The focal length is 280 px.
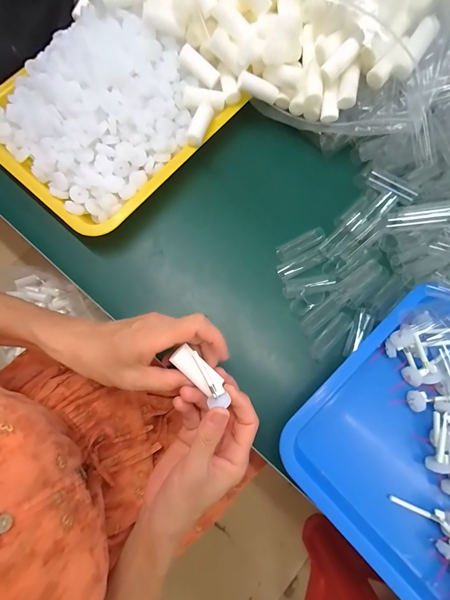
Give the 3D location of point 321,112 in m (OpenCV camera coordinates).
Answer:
(0.116, -0.226, 0.340)

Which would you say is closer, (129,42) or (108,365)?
(108,365)

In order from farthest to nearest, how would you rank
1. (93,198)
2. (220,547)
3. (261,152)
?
(220,547), (261,152), (93,198)

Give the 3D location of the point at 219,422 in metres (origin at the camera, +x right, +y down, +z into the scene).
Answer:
(-0.004, 0.103, 0.237)

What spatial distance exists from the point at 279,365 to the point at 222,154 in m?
0.284

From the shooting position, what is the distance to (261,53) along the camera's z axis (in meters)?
0.326

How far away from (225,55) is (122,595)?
1.893 feet

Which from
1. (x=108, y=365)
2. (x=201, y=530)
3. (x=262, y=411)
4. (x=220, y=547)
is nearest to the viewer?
(x=108, y=365)

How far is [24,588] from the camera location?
18.5 cm

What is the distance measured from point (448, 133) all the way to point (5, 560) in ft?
1.798

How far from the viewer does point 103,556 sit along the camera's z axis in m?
0.244

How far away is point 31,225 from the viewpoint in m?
0.378

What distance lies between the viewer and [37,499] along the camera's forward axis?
215mm

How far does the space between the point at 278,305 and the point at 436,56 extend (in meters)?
0.301

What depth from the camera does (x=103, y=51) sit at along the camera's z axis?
338 millimetres

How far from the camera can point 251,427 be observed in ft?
0.835

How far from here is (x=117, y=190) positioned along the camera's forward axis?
0.344 metres

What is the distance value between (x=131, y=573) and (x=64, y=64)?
20.18 inches

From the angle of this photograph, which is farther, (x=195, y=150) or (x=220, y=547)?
(x=220, y=547)

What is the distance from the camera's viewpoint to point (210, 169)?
1.227 feet

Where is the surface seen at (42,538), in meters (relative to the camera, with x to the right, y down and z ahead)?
(-0.133, 0.173, 0.205)

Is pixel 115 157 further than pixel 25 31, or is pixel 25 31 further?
pixel 25 31

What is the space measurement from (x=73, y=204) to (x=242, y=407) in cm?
30.4
